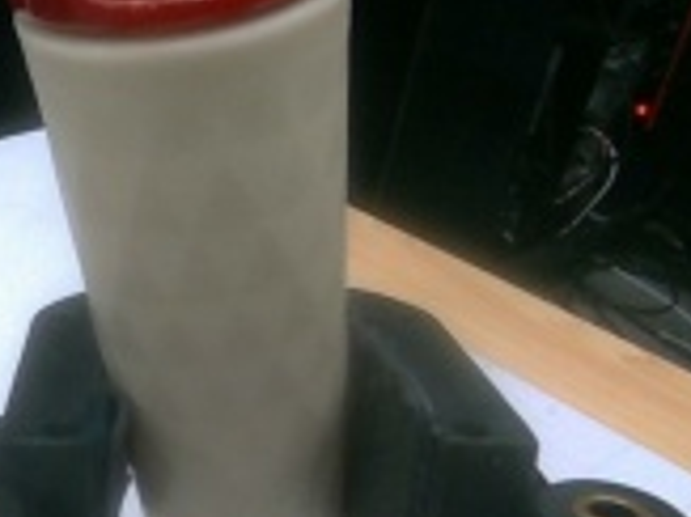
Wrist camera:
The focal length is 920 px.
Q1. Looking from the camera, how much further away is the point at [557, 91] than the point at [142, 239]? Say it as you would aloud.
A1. one hundred sixty-five centimetres

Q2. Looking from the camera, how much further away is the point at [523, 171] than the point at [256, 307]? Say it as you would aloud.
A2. one hundred fifty-nine centimetres

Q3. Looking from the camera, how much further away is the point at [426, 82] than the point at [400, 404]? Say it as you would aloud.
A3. one hundred twenty-nine centimetres

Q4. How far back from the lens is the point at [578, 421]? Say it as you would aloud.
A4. thirty-eight centimetres

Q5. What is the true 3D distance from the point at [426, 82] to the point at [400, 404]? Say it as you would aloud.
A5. one hundred thirty-two centimetres

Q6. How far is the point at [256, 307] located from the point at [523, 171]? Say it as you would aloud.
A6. one hundred sixty-three centimetres

